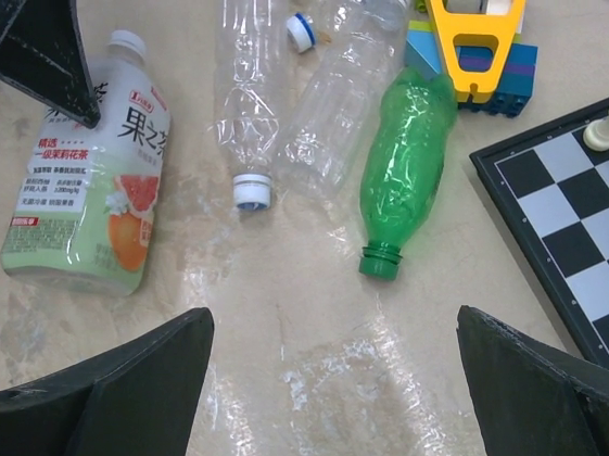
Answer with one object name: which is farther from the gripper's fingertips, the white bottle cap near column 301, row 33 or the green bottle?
white bottle cap

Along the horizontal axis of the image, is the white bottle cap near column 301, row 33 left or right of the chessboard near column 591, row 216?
left

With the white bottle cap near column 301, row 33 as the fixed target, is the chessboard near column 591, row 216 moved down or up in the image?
up

